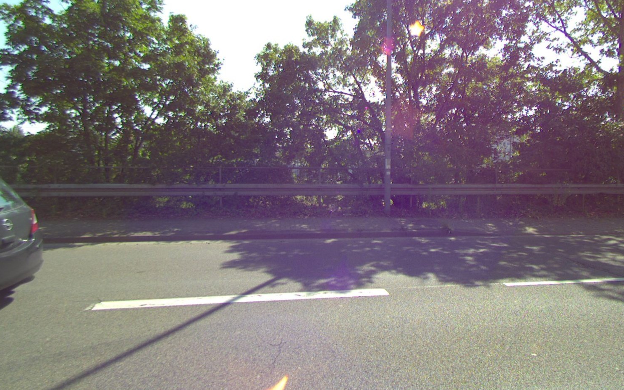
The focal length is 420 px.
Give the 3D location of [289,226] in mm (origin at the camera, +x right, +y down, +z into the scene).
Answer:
(-488, 681, 9510)

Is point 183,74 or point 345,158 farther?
point 345,158

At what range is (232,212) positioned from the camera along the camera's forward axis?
10920 mm

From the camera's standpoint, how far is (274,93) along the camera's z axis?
12.2m

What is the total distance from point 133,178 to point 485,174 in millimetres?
10645

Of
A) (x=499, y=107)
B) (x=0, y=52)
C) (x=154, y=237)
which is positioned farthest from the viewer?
(x=499, y=107)

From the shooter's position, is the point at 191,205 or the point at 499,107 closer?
the point at 191,205

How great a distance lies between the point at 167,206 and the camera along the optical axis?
11.3 metres

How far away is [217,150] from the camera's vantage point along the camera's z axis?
37.4 ft

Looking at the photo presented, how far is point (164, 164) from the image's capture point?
11.2m

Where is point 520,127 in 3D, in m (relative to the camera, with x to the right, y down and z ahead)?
(7.57, -2.34, 14.52)

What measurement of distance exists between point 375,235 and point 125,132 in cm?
839

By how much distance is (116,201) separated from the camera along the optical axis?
1130cm

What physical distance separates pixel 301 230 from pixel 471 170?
7666 millimetres

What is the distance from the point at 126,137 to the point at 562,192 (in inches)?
531

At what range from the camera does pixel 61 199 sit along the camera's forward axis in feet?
37.0

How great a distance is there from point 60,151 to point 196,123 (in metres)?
3.52

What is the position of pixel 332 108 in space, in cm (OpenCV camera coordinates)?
(68, -269, 1337)

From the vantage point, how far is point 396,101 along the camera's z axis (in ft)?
44.1

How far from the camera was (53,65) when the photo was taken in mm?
10348

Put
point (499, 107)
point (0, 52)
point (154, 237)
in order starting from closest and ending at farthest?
1. point (154, 237)
2. point (0, 52)
3. point (499, 107)

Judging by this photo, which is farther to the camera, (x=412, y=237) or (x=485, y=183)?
(x=485, y=183)

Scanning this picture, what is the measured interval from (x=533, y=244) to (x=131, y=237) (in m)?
7.95
